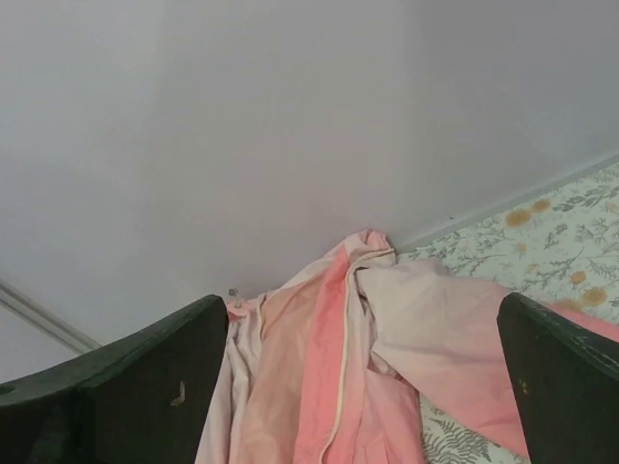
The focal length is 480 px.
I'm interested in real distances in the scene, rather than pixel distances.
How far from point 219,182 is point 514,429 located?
1.858 ft

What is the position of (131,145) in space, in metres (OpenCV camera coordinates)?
(-0.272, -0.132, 0.775)

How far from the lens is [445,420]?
564 mm

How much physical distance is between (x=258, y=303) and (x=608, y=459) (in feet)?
2.642

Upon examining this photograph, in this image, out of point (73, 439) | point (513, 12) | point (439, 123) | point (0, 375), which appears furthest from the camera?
point (0, 375)

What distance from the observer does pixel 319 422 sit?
2.124ft

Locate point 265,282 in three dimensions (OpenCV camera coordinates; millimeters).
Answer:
(-84, 100, 947)

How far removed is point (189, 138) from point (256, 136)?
0.102 m

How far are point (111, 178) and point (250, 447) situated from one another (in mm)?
479

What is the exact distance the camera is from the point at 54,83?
28.32 inches

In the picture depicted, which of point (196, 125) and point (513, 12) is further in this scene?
point (196, 125)

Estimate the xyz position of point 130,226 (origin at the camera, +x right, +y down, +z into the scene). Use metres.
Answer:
(-0.312, -0.009, 0.881)

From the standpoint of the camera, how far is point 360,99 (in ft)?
2.288

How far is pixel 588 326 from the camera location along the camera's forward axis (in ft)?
1.724

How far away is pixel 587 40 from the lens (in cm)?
61.5

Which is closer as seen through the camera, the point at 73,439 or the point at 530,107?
the point at 73,439

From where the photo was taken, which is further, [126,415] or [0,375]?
[0,375]

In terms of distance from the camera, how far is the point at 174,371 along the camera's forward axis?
0.371ft

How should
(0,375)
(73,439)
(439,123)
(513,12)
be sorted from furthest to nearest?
(0,375), (439,123), (513,12), (73,439)

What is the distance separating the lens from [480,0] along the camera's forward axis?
1.968ft

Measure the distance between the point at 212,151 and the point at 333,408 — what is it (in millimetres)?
428

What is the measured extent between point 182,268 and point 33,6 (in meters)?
0.469

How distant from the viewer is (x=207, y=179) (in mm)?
806
